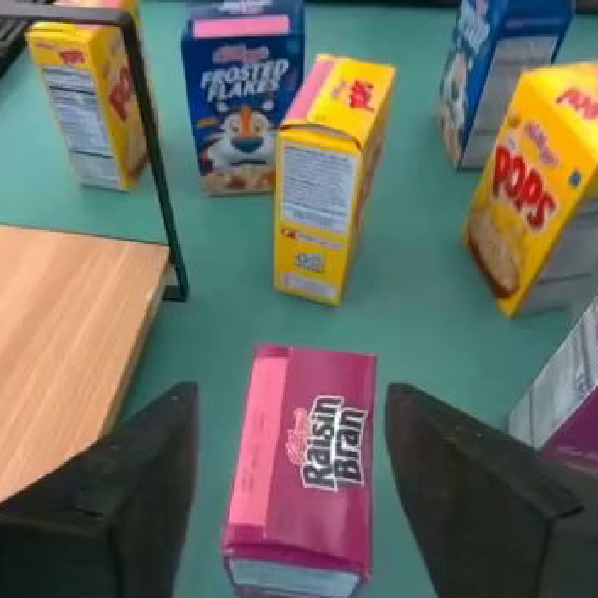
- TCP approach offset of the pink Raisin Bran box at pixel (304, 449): 0.043m.
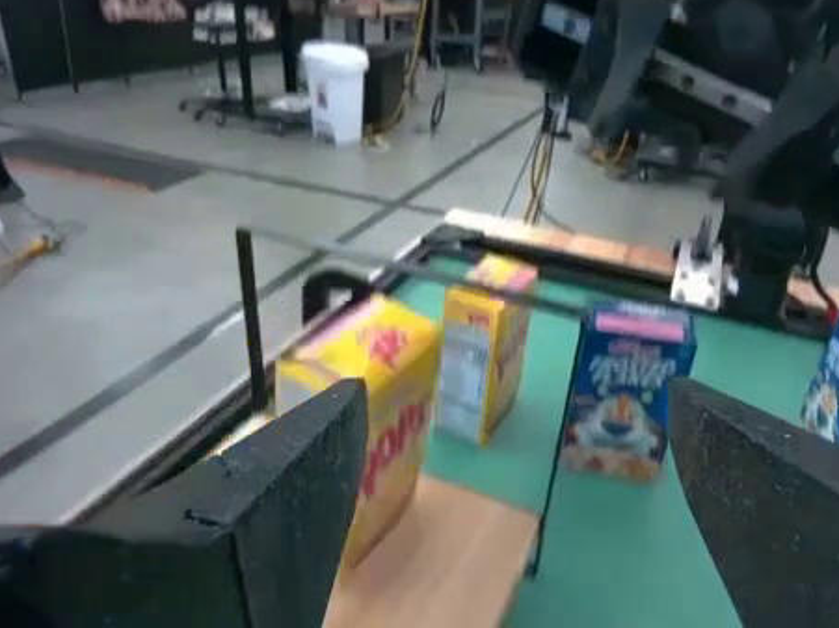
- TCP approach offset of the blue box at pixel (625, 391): 0.255m.
